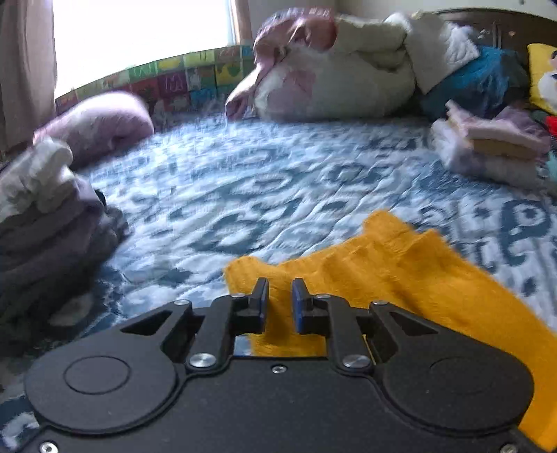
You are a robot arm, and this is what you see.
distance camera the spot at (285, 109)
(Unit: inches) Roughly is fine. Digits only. 32
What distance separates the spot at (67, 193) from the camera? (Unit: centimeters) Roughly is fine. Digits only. 20
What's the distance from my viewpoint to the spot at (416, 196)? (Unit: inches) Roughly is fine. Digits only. 12
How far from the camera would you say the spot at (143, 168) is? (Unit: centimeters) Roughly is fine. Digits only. 60
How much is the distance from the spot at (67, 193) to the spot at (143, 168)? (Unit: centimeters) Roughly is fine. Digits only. 44
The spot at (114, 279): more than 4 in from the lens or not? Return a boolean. True
